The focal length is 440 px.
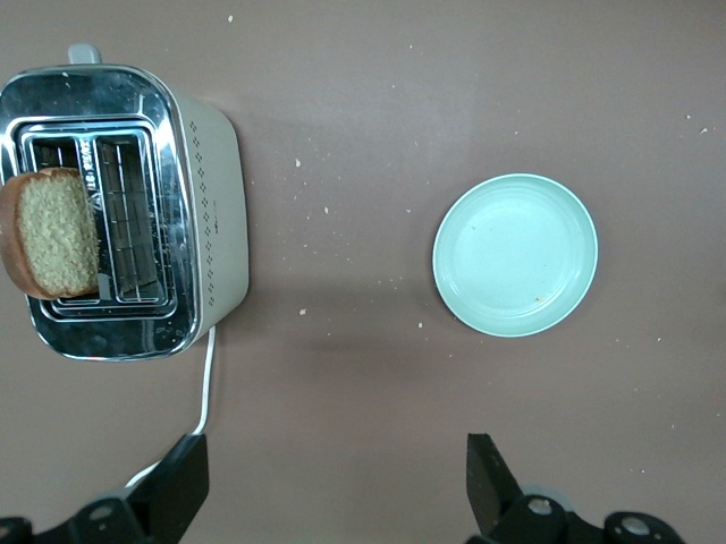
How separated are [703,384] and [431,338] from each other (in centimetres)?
36.8

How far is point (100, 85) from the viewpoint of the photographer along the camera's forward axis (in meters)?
0.34

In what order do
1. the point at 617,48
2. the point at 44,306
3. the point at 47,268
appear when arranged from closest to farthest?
the point at 47,268 < the point at 44,306 < the point at 617,48

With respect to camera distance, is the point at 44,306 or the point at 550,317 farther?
the point at 550,317

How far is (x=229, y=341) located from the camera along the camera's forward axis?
56.9 centimetres

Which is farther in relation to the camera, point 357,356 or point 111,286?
point 357,356

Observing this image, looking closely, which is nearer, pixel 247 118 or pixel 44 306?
pixel 44 306

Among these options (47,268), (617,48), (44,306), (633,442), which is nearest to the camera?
(47,268)

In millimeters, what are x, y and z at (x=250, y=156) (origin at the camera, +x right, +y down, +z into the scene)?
(-139, -144, 524)

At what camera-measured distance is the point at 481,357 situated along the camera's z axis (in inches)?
22.47

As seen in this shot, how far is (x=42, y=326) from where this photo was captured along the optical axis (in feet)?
1.23

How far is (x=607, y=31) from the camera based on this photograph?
0.50m

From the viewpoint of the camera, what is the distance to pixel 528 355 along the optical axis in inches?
22.43

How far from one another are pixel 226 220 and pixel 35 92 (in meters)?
0.18

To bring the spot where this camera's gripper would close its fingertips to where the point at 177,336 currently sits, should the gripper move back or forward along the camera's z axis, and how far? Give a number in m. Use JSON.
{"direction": "forward", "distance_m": 0.216}

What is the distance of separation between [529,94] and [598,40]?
0.314ft

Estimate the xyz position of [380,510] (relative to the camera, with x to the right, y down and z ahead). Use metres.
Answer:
(0.020, 0.330, 0.616)

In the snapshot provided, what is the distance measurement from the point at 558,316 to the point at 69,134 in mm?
538

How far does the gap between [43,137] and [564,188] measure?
515mm

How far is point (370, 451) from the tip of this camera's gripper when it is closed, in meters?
0.47

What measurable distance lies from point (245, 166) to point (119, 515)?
472mm

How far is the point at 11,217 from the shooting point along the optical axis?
315 mm

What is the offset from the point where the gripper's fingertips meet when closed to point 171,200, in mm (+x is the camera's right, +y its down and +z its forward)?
(-149, -125, 193)

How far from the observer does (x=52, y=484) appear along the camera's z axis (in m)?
0.61

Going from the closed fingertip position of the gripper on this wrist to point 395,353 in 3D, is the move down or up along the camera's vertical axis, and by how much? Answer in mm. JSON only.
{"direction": "down", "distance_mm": 36}

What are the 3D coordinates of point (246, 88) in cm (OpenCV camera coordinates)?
(-14.0, -21.9, 51.0)

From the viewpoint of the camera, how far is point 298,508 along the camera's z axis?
616 millimetres
